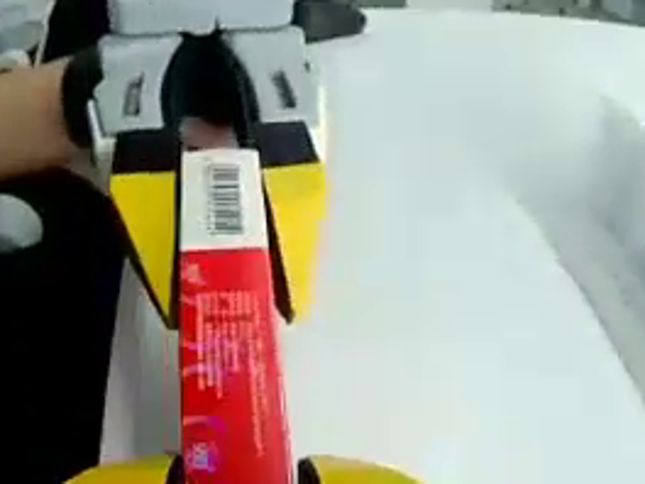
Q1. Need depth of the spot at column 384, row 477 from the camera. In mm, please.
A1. 97 mm

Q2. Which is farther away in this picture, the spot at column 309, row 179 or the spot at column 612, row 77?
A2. The spot at column 612, row 77

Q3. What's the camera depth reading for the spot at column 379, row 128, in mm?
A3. 350 mm

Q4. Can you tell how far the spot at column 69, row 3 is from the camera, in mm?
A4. 1274 mm

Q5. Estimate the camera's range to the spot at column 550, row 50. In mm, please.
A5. 501 mm

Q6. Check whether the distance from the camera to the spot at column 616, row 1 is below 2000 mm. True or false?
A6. False

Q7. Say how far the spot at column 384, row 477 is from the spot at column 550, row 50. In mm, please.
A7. 534 mm

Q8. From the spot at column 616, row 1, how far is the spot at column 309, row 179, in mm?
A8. 4085 mm

